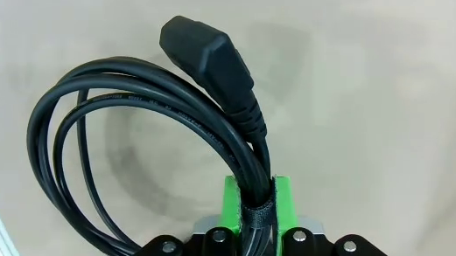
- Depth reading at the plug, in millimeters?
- Estimated at 97 millimetres.
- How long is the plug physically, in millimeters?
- Estimated 50 millimetres.
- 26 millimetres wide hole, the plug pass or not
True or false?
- true
